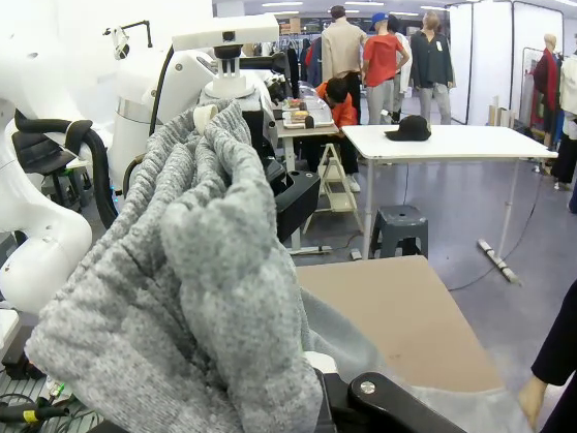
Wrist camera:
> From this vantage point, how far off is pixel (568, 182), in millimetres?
3028 millimetres
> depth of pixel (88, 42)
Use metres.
3.058 metres
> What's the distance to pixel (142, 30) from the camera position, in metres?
2.245 metres
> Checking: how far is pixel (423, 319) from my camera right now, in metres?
0.698 metres
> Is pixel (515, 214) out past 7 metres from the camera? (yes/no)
No
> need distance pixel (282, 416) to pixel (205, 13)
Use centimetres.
405.4 centimetres
